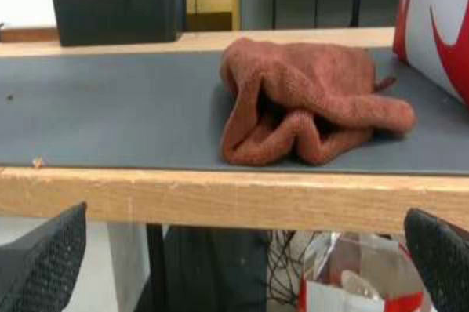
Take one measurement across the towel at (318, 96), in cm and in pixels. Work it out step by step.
Real size: about 7.6 cm
Edges: (318, 43), (318, 164)
Apparent size = 164 - 43 = 121 px
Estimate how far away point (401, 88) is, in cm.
36.0
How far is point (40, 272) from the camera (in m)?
0.087
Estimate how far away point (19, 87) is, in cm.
44.7
